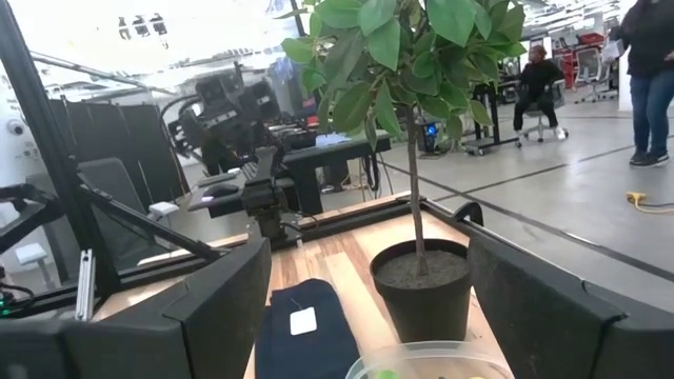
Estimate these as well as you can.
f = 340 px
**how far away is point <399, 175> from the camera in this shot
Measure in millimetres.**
approx. 4088 millimetres

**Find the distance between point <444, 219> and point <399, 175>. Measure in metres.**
approx. 3.396 metres

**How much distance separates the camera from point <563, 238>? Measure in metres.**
approx. 2.225 metres

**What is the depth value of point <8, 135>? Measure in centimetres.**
approx. 319.8 centimetres

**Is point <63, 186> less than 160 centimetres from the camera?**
yes

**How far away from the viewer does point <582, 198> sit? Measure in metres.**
approx. 2.743 metres

